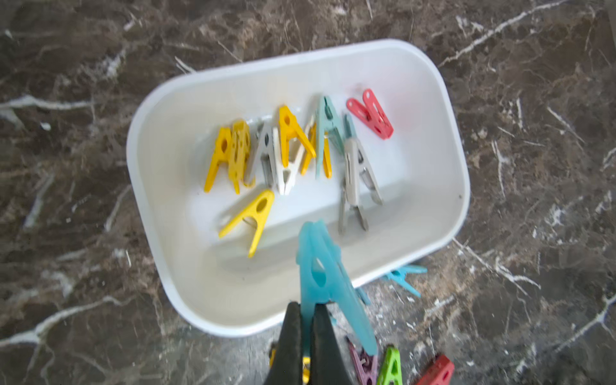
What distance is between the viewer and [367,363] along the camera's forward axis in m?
0.219

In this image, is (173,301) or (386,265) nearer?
(173,301)

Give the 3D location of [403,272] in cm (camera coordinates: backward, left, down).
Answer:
(-22.8, -10.4, 7.9)

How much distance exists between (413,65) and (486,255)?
0.776 ft

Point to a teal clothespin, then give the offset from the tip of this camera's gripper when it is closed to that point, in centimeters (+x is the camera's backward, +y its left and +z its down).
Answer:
(320, 276), offset (1.6, -0.6, -2.2)

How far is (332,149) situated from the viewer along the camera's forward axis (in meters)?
0.225

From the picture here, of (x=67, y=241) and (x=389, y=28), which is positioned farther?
(x=389, y=28)

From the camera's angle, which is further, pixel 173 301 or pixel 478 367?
pixel 478 367

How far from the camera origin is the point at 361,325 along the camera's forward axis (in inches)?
3.21

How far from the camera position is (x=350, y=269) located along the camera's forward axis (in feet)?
0.568

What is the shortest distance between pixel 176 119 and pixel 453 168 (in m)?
0.231

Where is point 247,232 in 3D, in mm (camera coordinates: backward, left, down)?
(-203, 54, 35)

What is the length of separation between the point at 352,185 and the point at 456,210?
0.297ft

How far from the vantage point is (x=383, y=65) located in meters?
0.190

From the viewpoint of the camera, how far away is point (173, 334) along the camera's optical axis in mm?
188

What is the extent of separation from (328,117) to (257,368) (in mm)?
232

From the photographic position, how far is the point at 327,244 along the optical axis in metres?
0.078

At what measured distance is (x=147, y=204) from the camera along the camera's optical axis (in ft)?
0.427
